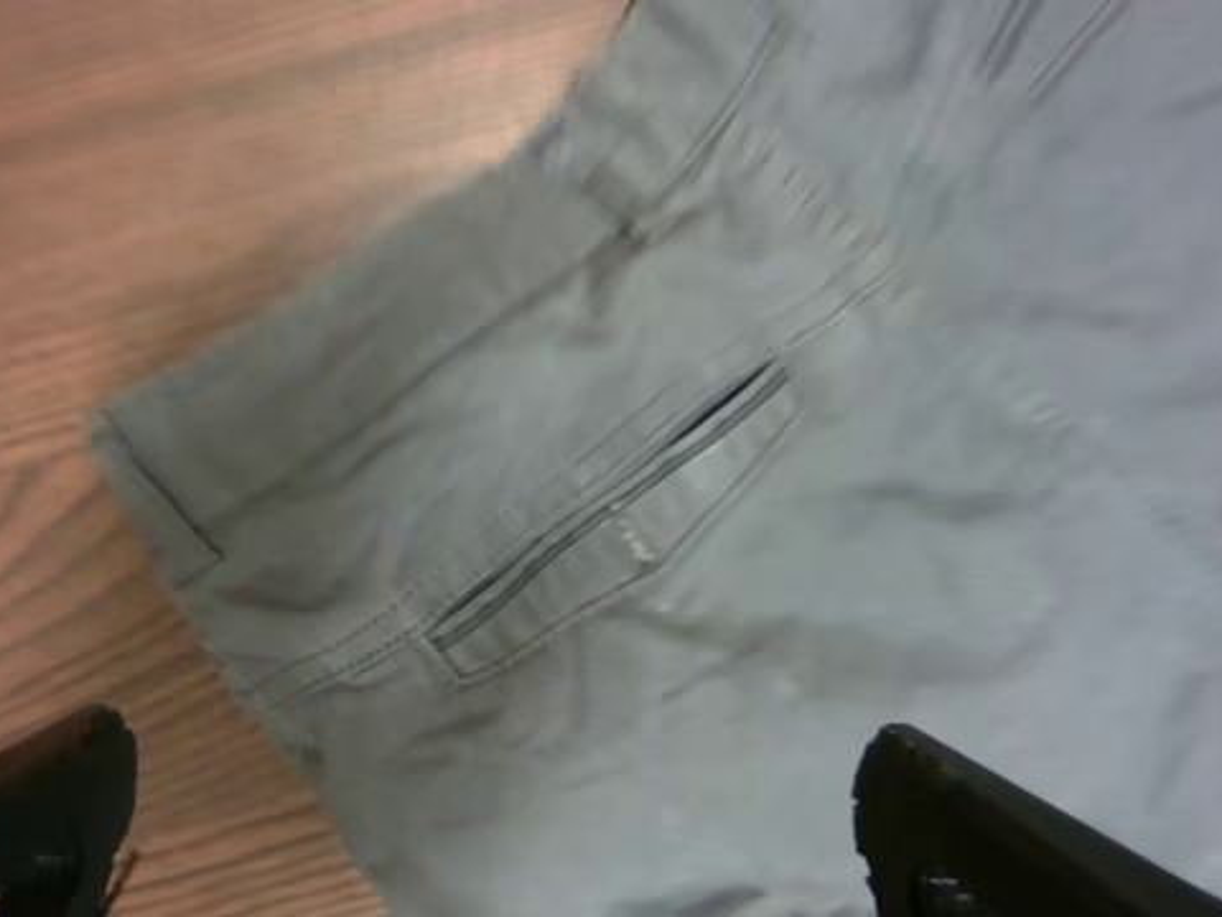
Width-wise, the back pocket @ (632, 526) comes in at 33 millimetres.
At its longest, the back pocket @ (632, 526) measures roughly 136 millimetres.
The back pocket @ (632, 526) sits 261 millimetres from the camera.
